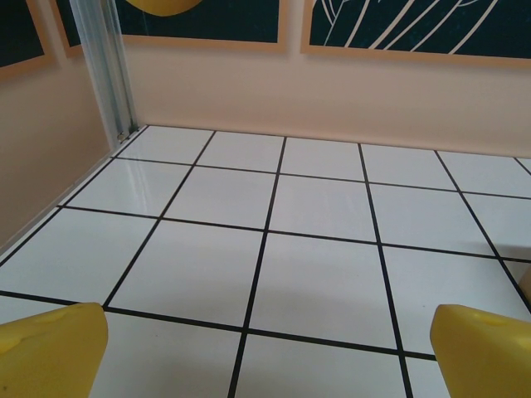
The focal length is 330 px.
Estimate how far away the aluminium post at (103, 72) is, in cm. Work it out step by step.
Physical span ≈ 5.2 cm
Edge pixels: (89, 76), (126, 66)
Span in the image = sqrt((126 - 89)^2 + (76 - 66)^2) = 38 px
Distance = focal length * physical span / span in the image = 330 * 5.2 / 38 = 45.2 cm
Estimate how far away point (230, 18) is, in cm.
41.9
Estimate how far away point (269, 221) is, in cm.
30.6
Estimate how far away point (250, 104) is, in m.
0.480
